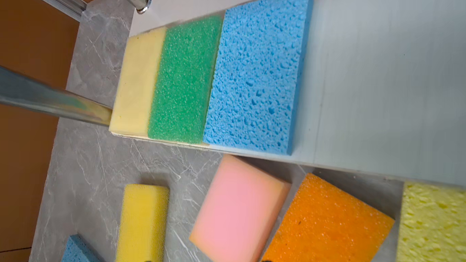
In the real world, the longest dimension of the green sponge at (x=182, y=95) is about 11 cm.
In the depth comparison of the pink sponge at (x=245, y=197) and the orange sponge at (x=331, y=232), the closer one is the orange sponge.
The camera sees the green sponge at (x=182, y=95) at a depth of 22 cm.
